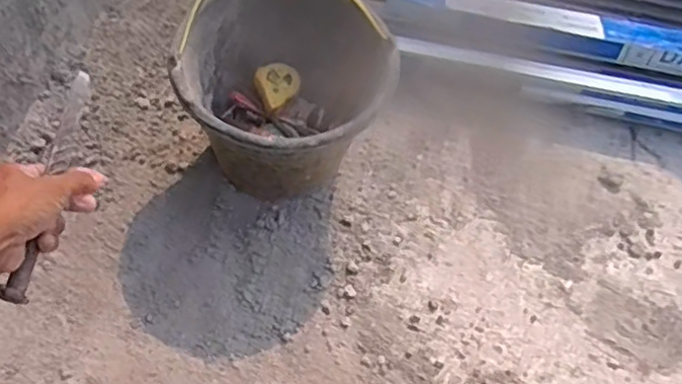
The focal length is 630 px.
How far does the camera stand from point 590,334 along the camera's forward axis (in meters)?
0.87

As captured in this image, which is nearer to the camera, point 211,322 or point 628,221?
point 211,322

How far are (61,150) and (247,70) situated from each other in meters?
0.46

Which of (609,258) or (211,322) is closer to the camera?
(211,322)

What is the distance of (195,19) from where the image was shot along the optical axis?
0.83 metres

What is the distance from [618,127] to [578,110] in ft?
0.25

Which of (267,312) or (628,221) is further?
(628,221)

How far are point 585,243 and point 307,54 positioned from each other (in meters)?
0.50

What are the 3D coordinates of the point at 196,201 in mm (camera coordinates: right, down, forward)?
(-216, 14, 918)

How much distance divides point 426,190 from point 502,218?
0.12 m

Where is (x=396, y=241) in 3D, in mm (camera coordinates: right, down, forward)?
(78, 74, 921)

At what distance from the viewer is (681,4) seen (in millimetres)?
1139

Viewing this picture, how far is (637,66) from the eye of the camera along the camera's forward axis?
3.401ft

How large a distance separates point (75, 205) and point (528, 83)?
72.3cm

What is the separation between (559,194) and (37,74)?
0.82 meters

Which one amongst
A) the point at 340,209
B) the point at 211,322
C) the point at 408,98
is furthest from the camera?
the point at 408,98

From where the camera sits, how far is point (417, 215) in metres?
0.95

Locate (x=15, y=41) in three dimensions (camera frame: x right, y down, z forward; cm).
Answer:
(-46.9, -21.6, 87.5)

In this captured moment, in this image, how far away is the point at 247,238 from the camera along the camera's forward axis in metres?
0.90

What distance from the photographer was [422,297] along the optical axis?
876 millimetres

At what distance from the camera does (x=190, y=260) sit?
2.842 feet

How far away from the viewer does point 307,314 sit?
0.84 meters

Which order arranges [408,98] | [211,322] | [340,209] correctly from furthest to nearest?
[408,98] > [340,209] > [211,322]
